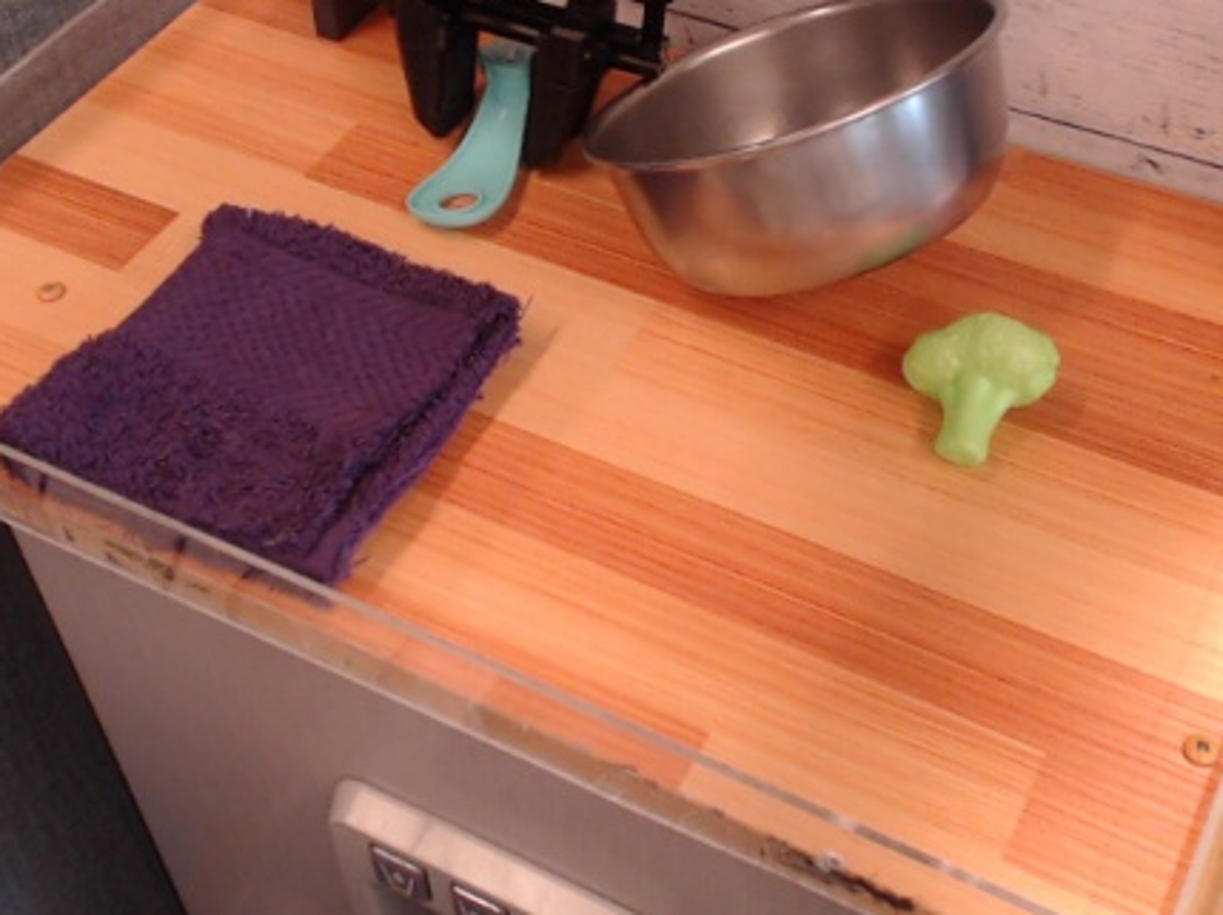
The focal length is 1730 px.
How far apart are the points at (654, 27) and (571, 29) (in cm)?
2.4
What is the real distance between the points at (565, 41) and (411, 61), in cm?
5.4
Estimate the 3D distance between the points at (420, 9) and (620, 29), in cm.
5.9
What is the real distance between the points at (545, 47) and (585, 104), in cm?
3.9
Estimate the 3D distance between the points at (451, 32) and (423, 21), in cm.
1.8
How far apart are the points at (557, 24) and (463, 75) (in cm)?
6.0
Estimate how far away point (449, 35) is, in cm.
53.0
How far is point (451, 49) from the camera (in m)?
0.54
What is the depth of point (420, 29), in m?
0.52
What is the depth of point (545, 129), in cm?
52.4
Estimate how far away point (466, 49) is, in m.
0.55
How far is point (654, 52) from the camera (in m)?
0.51
